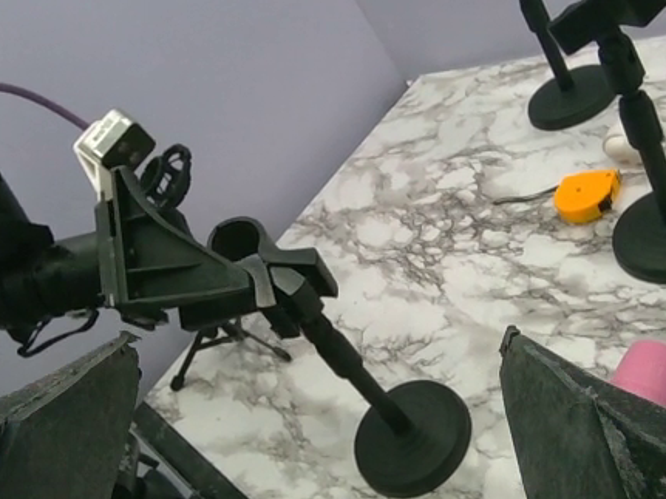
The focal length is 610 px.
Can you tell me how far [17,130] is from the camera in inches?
30.00

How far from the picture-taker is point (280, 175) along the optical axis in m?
0.987

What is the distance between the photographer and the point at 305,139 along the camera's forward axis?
3.311 feet

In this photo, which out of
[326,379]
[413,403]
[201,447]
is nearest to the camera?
[413,403]

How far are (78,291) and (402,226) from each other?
17.98 inches

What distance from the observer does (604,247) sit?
21.90 inches

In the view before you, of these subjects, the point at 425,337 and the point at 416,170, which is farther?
the point at 416,170

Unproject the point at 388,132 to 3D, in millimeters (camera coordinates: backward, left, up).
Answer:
(-986, -90, 189)

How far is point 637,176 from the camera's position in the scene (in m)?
0.596

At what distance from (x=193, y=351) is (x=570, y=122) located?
54.5 centimetres

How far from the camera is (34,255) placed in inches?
15.76

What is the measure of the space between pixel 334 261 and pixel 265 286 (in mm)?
390

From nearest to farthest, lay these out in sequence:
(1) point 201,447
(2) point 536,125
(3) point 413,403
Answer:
(3) point 413,403 → (1) point 201,447 → (2) point 536,125

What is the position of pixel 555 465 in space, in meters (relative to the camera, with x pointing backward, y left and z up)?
(-0.111, -0.042, -0.040)

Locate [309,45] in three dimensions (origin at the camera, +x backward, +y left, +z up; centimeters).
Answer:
(-99.7, 3.8, 33.1)

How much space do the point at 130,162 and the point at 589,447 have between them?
381mm

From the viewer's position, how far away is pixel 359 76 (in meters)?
1.062

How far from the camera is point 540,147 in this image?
2.375ft

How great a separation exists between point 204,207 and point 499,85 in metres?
0.469

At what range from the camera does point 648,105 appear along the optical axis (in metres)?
0.437

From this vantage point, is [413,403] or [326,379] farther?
[326,379]

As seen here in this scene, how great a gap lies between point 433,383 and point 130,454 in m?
0.296

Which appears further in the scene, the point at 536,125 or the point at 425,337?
the point at 536,125
